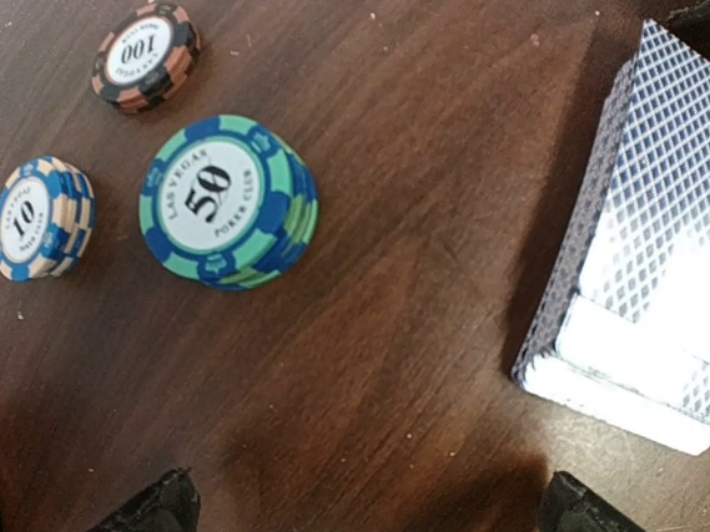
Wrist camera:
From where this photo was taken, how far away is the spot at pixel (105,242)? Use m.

0.119 metres or so.

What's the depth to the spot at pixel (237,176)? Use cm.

Depth: 9.2 centimetres.

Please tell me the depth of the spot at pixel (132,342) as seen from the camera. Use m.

Roughly 0.113 metres.

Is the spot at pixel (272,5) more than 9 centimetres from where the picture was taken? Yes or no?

Yes.

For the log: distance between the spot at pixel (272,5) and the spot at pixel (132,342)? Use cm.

They're about 11.7 centimetres apart.

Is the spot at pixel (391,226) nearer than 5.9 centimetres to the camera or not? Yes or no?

No.

